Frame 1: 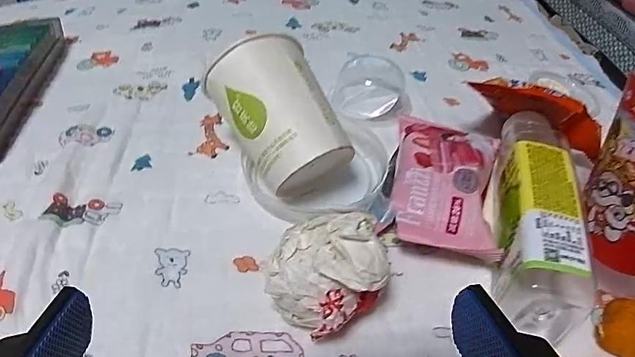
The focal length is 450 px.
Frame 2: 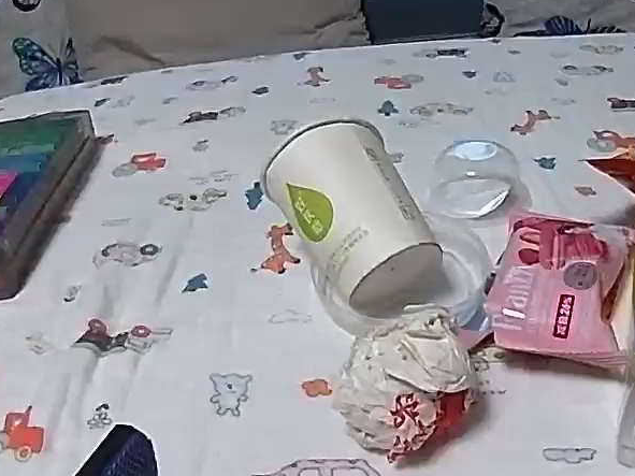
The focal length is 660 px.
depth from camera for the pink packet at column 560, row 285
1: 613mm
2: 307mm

2

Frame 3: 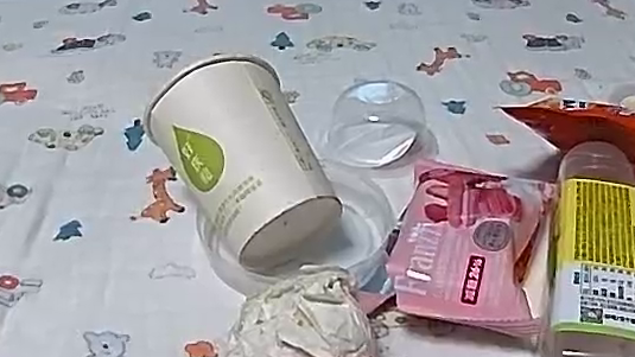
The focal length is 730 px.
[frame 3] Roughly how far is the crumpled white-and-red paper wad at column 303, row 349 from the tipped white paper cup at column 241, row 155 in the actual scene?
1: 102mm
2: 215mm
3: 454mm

1

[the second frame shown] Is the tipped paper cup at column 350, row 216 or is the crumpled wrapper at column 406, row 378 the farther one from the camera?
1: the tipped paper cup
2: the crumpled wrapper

1

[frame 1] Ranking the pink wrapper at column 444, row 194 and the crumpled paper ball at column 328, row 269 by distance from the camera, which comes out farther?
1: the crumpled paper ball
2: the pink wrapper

2

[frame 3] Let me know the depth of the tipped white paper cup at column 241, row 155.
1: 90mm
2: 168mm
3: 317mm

3

